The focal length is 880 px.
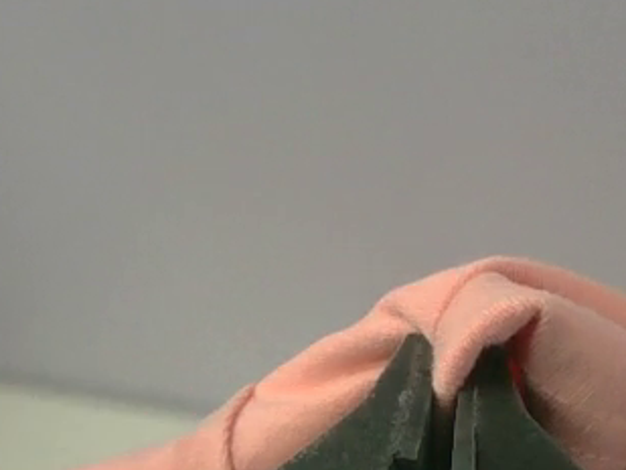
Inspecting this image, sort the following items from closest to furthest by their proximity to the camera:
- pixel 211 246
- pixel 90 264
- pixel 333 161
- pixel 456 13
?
pixel 456 13
pixel 333 161
pixel 211 246
pixel 90 264

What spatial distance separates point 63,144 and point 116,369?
270mm

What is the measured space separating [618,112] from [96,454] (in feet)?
1.778

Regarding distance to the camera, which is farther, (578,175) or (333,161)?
(333,161)

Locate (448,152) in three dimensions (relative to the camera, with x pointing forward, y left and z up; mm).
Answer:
(542, -85, 51)

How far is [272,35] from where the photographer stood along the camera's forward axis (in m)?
0.544

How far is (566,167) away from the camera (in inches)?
20.08

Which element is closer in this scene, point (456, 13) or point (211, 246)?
point (456, 13)

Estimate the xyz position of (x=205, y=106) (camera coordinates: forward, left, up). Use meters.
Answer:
(0.607, 0.067, 0.085)

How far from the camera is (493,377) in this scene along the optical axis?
11.8 centimetres

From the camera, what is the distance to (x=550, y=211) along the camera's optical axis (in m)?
0.537

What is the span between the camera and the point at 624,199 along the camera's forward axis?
1.658 feet

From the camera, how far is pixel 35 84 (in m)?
0.667

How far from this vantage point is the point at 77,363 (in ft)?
2.979

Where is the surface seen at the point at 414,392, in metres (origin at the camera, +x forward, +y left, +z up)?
(0.115, -0.013, -0.021)

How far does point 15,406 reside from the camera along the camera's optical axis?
874 millimetres

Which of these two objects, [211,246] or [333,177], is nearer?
[333,177]

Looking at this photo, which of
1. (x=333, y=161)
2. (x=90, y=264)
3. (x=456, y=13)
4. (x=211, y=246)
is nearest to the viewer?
(x=456, y=13)

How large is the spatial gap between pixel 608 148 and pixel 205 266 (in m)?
0.350

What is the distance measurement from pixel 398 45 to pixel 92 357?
51.1 centimetres

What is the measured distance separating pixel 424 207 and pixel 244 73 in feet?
0.466

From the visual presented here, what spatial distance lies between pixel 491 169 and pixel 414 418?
17.59 inches

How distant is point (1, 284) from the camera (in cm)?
87.3
